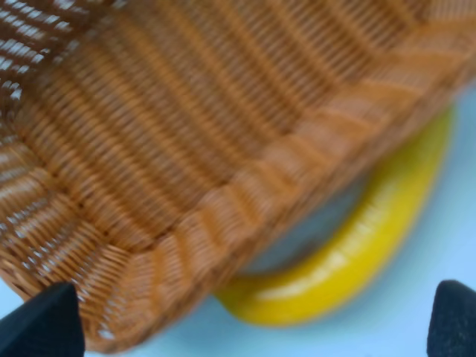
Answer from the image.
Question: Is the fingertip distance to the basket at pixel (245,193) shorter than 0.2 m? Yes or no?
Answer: yes

